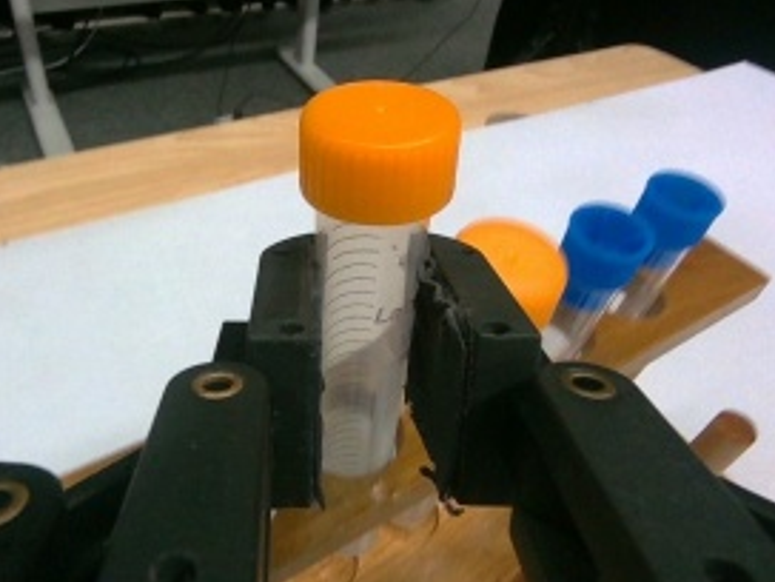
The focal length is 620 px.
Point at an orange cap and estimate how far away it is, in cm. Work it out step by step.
Position in the image: (377, 146)
Opposite edges: (300, 152), (457, 152)
Apparent size = 457 - 300 = 157 px
Real size ≈ 1.8 cm
Depth = focal length · real size / apparent size = 620 · 1.8 / 157 = 7.1 cm
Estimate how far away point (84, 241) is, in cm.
29.2
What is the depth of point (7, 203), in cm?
34.0
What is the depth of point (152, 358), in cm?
24.8
